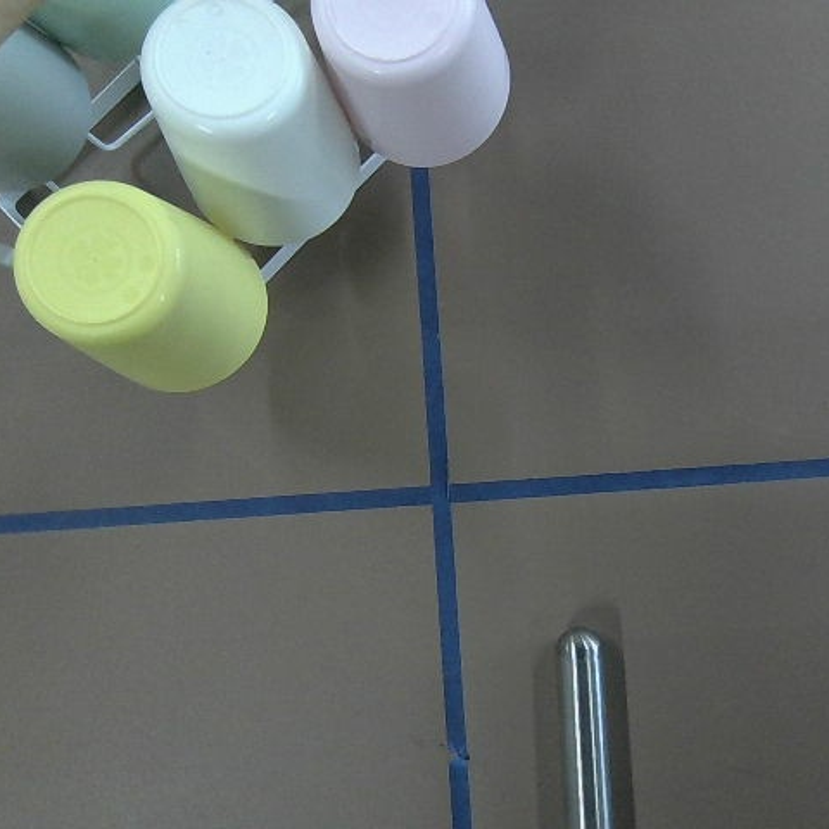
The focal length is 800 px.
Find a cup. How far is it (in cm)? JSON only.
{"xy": [123, 275], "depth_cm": 26.9}
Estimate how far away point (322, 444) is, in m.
0.423
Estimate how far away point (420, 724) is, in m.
0.416
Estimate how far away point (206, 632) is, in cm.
41.9
